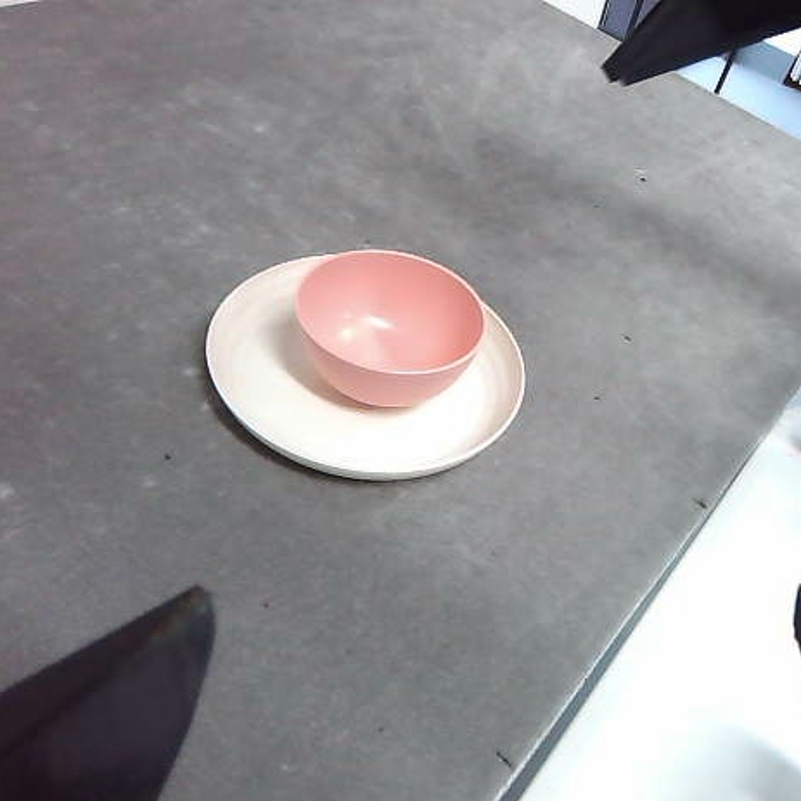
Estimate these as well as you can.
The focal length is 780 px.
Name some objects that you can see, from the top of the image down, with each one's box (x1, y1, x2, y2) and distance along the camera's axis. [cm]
pink bowl: [296, 251, 484, 407]; 54.8 cm
white plate: [206, 258, 524, 481]; 50.4 cm

